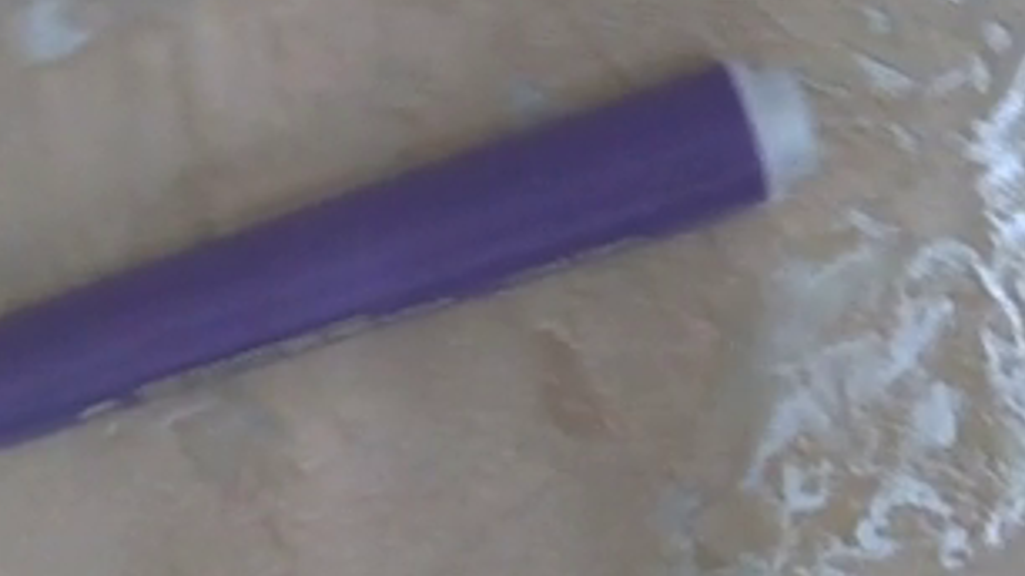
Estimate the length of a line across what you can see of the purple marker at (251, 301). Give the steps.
Real size ≈ 1.4 cm
Opposite edges: (228, 232), (269, 353)
Apparent size = √((269 − 228)² + (353 − 232)²) = 128 px
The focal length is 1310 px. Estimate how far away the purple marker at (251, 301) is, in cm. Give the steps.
Depth = focal length × real size / apparent size = 1310 × 1.4 / 128 = 14.3 cm
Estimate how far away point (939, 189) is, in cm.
14.1
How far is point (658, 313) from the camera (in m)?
0.149
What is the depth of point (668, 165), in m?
0.134
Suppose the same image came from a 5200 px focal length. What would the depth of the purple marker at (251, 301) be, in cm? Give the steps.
Depth = focal length × real size / apparent size = 5200 × 1.4 / 128 = 56.9 cm
